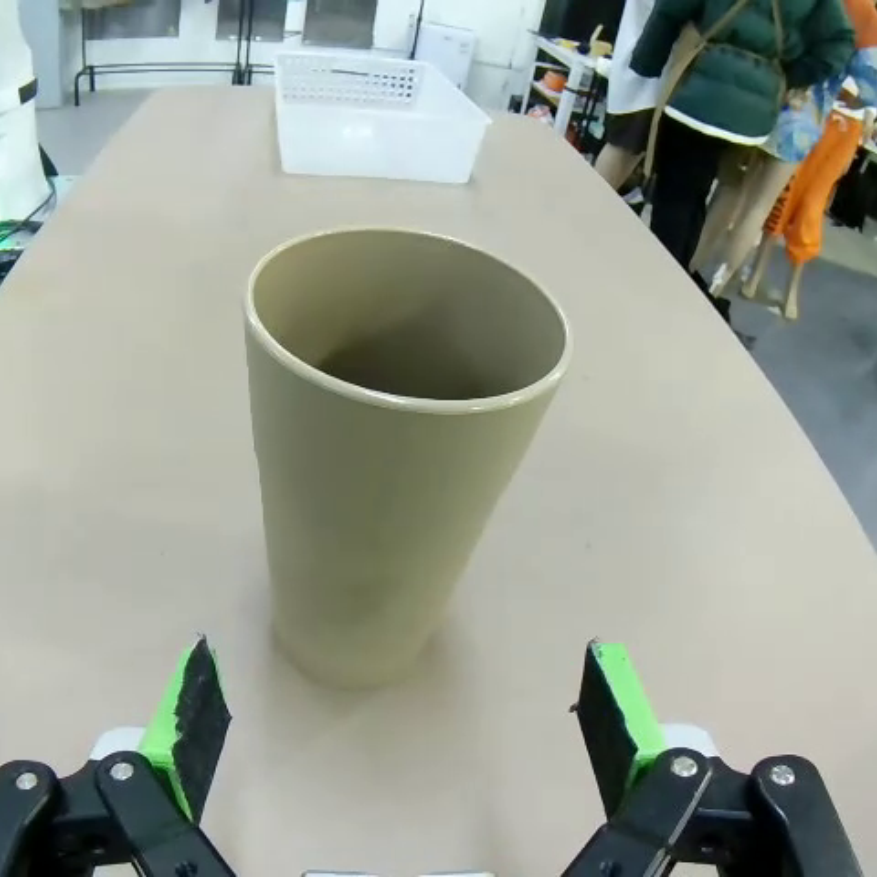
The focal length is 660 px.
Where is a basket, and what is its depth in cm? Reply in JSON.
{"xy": [369, 121], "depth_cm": 57.1}
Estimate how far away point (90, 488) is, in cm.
30.3
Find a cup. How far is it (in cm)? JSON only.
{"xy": [404, 457], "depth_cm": 15.0}
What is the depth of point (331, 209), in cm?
55.8
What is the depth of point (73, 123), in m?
2.901
